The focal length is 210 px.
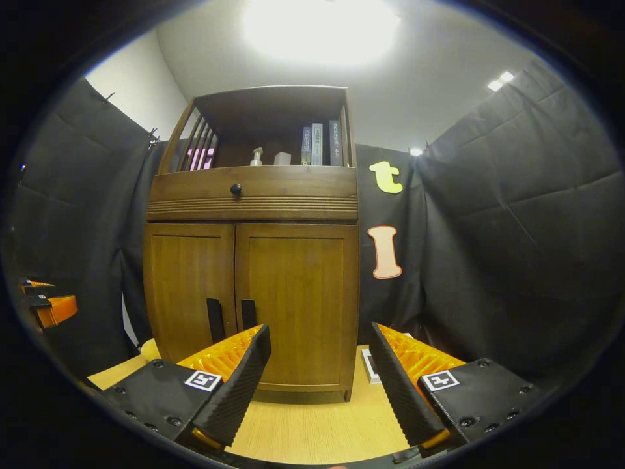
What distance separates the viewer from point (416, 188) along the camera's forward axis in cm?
111.6

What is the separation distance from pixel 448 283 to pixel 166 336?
1.122 m

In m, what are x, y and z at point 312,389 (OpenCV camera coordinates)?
(-0.007, 0.473, 0.416)

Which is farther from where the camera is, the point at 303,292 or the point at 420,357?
the point at 303,292

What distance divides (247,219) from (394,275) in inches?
34.94

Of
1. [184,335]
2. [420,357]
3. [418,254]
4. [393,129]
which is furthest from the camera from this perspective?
[393,129]

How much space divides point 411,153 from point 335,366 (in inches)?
57.23

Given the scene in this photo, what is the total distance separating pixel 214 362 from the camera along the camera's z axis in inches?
3.37

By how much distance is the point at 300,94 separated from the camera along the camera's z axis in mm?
610

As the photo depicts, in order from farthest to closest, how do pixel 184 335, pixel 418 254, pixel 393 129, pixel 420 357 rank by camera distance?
pixel 393 129
pixel 418 254
pixel 184 335
pixel 420 357

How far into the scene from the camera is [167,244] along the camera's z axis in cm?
45.1

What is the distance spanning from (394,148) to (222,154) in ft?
3.943

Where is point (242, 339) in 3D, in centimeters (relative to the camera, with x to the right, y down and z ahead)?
(-4.9, 8.1, 12.1)

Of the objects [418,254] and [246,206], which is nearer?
[246,206]

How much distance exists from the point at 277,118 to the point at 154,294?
85.6 centimetres

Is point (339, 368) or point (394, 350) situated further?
point (339, 368)

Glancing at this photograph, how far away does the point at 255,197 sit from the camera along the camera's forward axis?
1.539ft

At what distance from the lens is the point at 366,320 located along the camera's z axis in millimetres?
1045

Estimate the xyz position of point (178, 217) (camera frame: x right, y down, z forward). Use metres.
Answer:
(-0.346, -0.052, 0.456)

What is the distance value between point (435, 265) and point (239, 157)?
3.706ft

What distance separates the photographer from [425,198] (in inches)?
42.39

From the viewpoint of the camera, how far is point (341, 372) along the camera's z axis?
0.419 m

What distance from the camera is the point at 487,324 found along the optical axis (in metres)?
0.521
